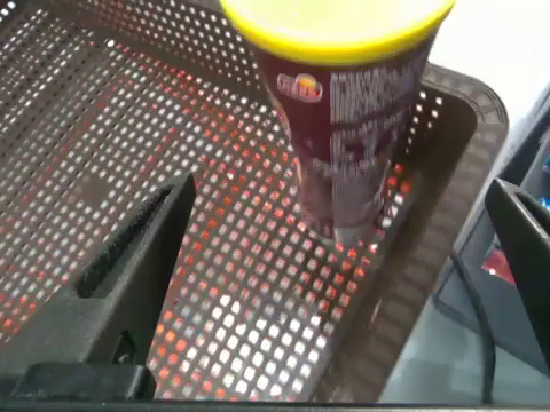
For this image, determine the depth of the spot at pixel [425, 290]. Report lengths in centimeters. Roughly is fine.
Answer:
19
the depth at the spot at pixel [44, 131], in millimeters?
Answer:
375
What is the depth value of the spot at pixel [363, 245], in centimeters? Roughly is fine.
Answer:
28
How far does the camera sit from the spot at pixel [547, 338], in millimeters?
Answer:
87
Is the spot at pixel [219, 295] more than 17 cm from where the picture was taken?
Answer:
Yes.
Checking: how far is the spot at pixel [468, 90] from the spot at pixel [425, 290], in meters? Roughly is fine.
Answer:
0.12
